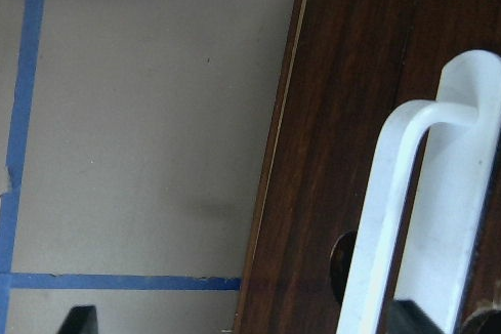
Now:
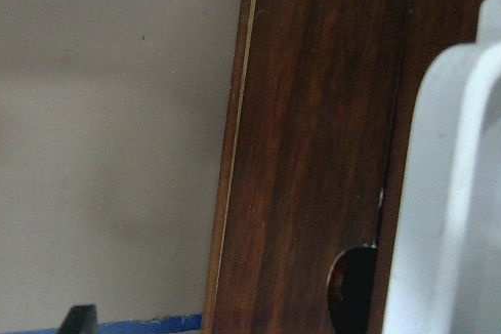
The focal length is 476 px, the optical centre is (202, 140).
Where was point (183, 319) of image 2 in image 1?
[226, 280]
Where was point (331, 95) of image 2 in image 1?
[346, 117]
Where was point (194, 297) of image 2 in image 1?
[235, 264]
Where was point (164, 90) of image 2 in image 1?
[222, 101]
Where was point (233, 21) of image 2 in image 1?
[280, 47]
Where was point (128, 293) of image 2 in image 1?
[184, 255]
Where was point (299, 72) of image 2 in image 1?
[326, 96]
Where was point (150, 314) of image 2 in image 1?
[200, 273]
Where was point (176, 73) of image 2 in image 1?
[232, 88]
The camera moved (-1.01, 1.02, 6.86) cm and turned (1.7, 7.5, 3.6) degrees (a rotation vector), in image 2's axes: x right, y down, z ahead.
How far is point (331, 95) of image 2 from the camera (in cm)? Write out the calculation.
Match in image 1: (346, 117)
Lens distortion: small
With the camera's turn undone = (346, 117) rotated by (-1.7, -7.5, -3.6) degrees = (279, 125)
Parallax in x = 279 − 331 = -52 px
Pixels from centre = 279 − 202 = 77 px
Depth = (focal length × move right − pixels from centre × move ahead) ÷ parallax = (476 × (-1.01) − 77 × 6.86) ÷ (-52) = (-480.76 − 528.22) ÷ (-52) = -1008.98 ÷ (-52) = 19.4 cm
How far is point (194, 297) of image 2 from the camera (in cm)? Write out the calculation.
Match in image 1: (235, 264)
Lens distortion: small
With the camera's turn undone = (235, 264) rotated by (-1.7, -7.5, -3.6) degrees = (181, 279)
Parallax in y = 279 − 297 = -18 px
Pixels from centre = 279 − 140 = 139 px
Depth = (focal length × move down − pixels from centre × move ahead) ÷ parallax = (476 × 1.02 − 139 × 6.86) ÷ (-18) = (485.52 − 953.54) ÷ (-18) = -468.02 ÷ (-18) = 26.0 cm
